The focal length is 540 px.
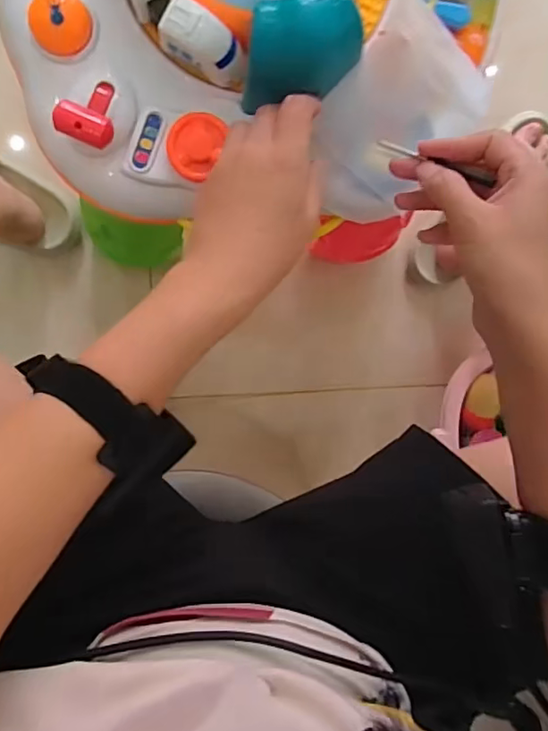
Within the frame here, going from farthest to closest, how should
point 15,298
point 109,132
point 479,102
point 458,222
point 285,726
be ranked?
point 15,298 → point 479,102 → point 109,132 → point 458,222 → point 285,726

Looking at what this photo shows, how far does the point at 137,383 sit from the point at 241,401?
0.427 metres

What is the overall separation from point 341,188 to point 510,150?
137mm

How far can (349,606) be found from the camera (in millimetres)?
399

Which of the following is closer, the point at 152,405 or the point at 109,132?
the point at 152,405

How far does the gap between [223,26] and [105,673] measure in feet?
1.284

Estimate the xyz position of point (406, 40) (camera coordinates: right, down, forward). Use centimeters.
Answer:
(8.9, -21.9, 35.1)

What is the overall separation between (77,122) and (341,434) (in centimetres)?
54.9

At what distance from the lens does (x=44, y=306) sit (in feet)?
2.352

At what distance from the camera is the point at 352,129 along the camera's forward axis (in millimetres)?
377

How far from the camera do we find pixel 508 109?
720 millimetres

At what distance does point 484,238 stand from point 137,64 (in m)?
0.271

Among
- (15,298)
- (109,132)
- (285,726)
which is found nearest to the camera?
(285,726)

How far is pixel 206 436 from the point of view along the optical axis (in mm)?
631

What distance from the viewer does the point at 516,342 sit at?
286 millimetres

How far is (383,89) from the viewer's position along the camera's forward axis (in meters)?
0.364

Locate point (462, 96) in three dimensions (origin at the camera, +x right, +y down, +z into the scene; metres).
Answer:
(0.140, -0.200, 0.391)

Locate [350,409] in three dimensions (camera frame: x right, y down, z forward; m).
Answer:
(0.109, 0.061, 0.777)

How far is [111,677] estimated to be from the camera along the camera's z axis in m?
0.293

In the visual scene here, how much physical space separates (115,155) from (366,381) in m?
0.498

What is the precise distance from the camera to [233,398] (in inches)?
27.10

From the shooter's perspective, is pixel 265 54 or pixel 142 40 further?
pixel 142 40

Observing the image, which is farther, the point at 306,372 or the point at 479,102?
the point at 306,372
